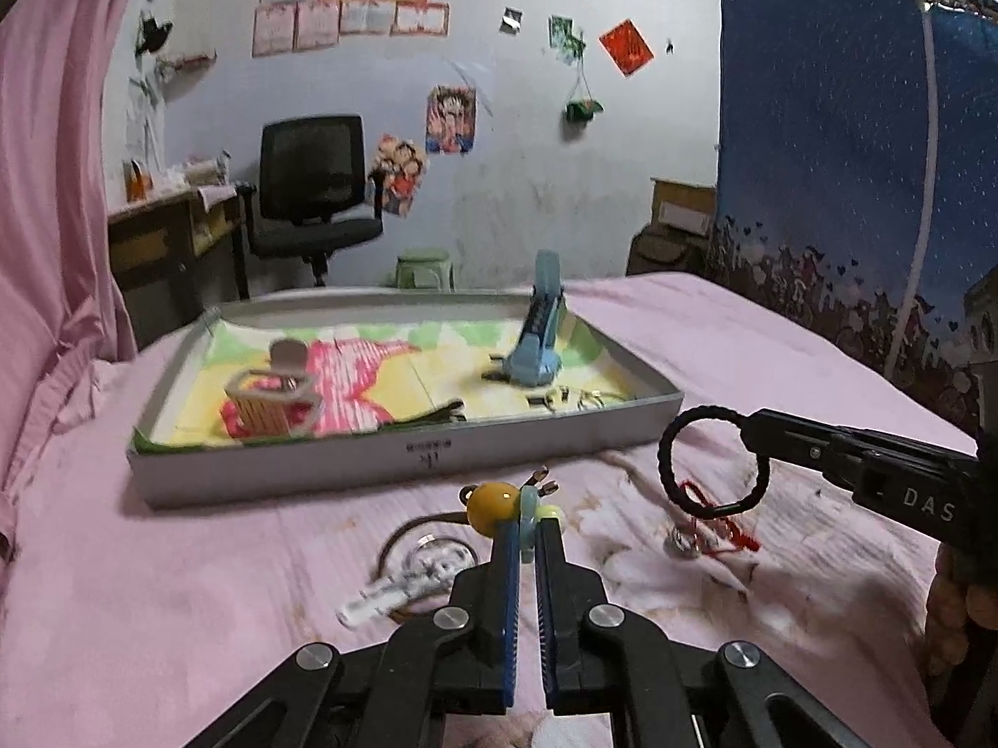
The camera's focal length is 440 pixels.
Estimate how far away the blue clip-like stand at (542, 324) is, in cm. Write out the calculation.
Physical size ≈ 9.1 cm
Opposite edges: (522, 385), (560, 276)
Size in pixels = √((560 − 522)² + (385 − 276)²) = 115 px
Distance = focal length × physical size / size in pixels = 440 × 9.1 / 115 = 34.8 cm
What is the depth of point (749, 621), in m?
0.162
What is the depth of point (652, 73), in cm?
206.5
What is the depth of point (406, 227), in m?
1.973
